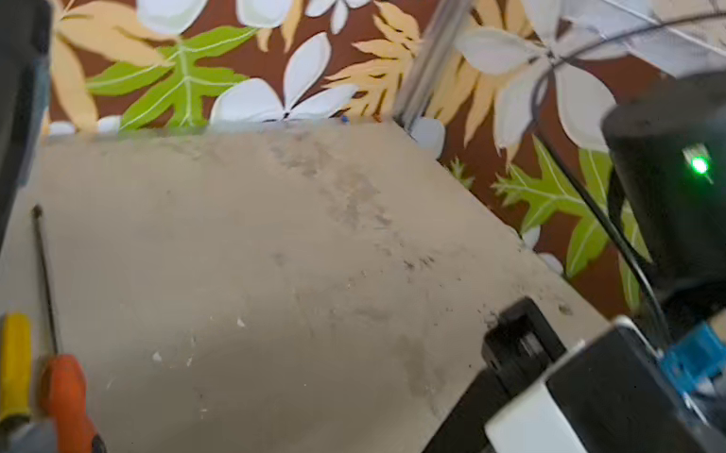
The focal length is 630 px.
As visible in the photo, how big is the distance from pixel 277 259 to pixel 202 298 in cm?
9.0

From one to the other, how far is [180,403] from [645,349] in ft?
1.105

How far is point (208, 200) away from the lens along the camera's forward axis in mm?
600

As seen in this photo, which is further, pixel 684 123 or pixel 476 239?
pixel 476 239

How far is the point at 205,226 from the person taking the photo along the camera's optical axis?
1.876ft

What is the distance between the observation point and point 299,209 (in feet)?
2.137

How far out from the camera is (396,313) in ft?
1.952

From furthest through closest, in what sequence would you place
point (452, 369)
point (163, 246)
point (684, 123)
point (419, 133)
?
point (419, 133) → point (452, 369) → point (163, 246) → point (684, 123)

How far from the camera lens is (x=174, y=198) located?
0.583 m

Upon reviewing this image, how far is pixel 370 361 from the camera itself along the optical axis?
1.763 feet

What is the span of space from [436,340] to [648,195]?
367mm

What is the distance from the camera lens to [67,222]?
0.506 m

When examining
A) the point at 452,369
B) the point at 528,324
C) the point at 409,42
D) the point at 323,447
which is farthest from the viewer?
the point at 409,42

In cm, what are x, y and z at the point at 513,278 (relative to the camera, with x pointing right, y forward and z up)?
(16.7, 72.4, -4.9)

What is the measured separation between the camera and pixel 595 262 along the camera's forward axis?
0.813 m

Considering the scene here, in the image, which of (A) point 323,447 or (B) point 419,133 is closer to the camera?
(A) point 323,447

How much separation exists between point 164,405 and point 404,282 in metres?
0.268

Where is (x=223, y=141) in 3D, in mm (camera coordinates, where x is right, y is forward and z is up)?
(-151, 688, 90)

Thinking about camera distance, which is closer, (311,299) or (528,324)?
(528,324)

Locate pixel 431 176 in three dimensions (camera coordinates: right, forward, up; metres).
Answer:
(0.089, 0.822, 0.064)

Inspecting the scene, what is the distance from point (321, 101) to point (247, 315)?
0.398m

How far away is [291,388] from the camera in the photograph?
0.485 metres

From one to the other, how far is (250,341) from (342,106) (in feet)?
1.483
